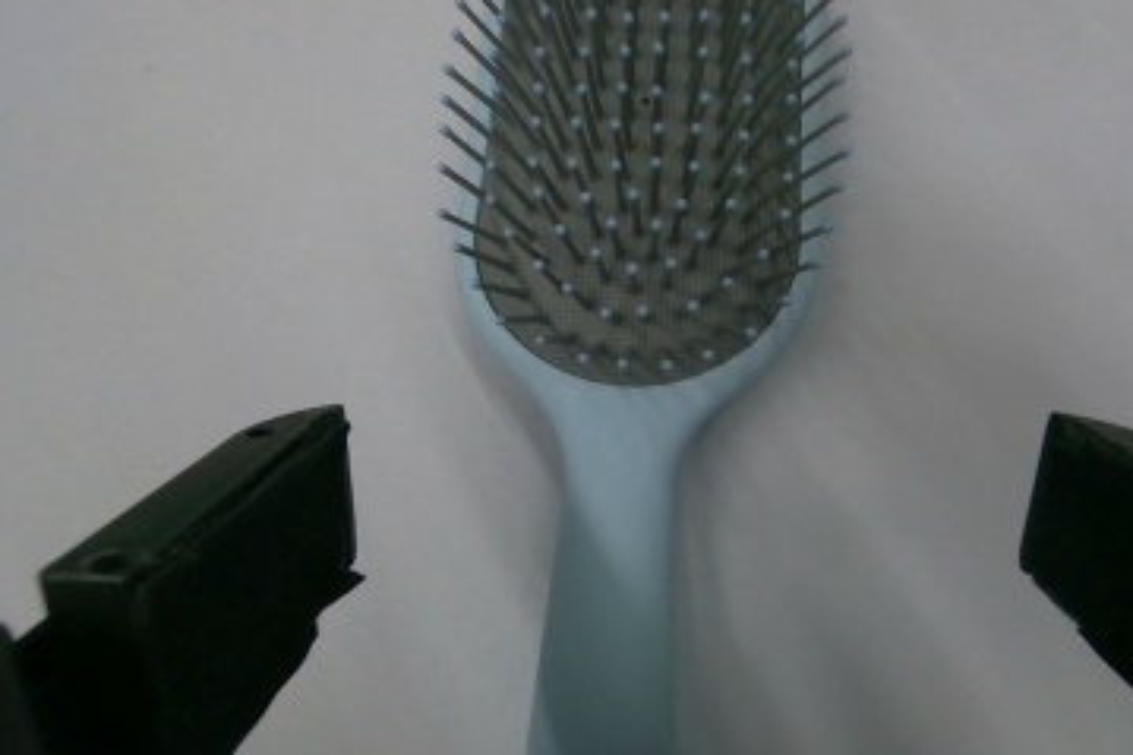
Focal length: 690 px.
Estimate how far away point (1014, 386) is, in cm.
13.6
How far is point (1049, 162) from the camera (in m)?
0.14
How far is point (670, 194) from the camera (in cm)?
12.3
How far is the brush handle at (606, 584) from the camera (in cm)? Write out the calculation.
Real size ≈ 2.0 cm
Endpoints: (552, 583), (669, 587)
Size in pixels = √((669 - 552)² + (587 - 583)²) = 117 px
Distance from the camera = focal length · real size / size in pixels = 690 · 2.0 / 117 = 11.8 cm
